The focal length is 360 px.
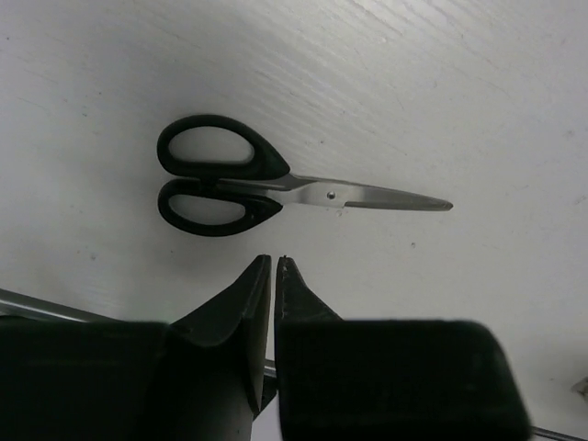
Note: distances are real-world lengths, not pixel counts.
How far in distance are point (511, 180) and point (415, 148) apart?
0.06 m

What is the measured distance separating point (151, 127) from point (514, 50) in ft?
0.55

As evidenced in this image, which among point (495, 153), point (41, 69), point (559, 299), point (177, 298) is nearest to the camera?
point (41, 69)

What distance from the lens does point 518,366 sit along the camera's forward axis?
0.30 meters

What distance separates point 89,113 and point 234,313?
0.416 ft

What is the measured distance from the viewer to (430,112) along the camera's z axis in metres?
0.17

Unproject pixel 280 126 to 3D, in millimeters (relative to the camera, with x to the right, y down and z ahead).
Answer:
(-3, -46, 170)

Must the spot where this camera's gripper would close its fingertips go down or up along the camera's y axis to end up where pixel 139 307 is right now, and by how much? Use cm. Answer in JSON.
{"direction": "down", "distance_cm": 3.6}

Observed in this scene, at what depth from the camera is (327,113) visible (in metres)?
0.17

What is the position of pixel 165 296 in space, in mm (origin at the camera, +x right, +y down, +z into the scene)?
(-76, 45, 225)

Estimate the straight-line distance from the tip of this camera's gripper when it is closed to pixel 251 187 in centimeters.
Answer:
4.9

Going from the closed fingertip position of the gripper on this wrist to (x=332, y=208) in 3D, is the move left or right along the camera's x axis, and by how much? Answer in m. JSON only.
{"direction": "right", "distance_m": 0.030}

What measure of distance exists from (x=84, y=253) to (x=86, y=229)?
0.057 feet

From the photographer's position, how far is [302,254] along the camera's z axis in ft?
0.70

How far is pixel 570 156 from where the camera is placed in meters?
0.19

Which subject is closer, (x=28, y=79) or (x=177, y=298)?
(x=28, y=79)

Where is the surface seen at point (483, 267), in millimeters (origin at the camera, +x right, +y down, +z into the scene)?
(128, 28, 233)

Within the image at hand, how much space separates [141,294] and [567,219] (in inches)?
10.40

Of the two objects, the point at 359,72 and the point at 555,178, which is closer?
the point at 359,72

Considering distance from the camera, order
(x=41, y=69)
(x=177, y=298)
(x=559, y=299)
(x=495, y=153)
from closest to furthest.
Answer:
(x=41, y=69) < (x=495, y=153) < (x=177, y=298) < (x=559, y=299)

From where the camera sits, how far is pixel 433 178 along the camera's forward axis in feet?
0.63

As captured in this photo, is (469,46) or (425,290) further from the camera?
(425,290)

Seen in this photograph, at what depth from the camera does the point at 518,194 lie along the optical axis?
7.95 inches

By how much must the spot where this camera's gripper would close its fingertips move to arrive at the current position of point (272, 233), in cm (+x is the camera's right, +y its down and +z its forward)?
(-0.3, -1.1, 5.5)

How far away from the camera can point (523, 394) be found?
329 millimetres

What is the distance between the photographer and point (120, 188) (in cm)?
18.1

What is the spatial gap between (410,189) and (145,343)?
0.18 metres
